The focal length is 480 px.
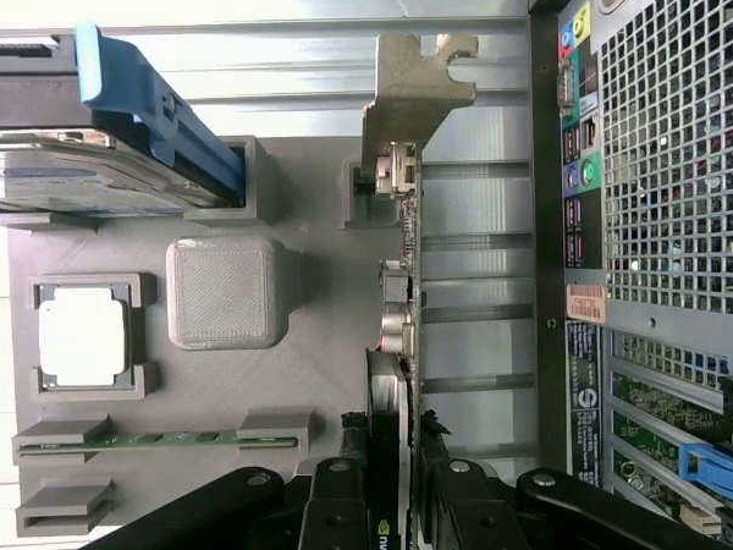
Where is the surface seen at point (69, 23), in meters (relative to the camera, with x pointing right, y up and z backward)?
(-0.162, 0.137, -0.262)

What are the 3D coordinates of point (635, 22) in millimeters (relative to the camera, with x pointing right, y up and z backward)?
(104, 97, -184)

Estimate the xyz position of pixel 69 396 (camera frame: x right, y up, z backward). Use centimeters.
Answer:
(-15.2, -6.2, -24.3)

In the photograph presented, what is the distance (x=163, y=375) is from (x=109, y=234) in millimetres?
81

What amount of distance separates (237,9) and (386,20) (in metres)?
0.082

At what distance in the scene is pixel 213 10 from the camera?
263mm

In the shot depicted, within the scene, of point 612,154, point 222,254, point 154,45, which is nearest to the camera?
point 222,254

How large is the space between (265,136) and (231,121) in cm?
2.0

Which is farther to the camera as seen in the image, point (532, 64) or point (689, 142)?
point (532, 64)

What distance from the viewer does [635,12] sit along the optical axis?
0.603 feet

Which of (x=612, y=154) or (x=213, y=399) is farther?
(x=213, y=399)

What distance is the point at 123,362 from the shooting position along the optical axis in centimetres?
24.2

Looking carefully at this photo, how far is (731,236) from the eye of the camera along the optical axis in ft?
0.463

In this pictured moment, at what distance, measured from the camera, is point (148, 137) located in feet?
0.415

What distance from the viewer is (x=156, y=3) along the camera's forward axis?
0.262m

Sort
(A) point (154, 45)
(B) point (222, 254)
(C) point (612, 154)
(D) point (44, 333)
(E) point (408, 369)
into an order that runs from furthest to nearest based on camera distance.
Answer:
(A) point (154, 45)
(D) point (44, 333)
(C) point (612, 154)
(E) point (408, 369)
(B) point (222, 254)

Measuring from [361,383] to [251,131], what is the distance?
0.151 meters

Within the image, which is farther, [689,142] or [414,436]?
[689,142]

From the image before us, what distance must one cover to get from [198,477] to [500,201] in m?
0.224

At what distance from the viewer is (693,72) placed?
0.508ft

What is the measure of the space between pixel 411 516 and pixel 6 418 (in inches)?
9.93

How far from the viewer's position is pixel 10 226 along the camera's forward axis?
0.780 feet

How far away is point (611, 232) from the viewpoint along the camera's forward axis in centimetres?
20.6
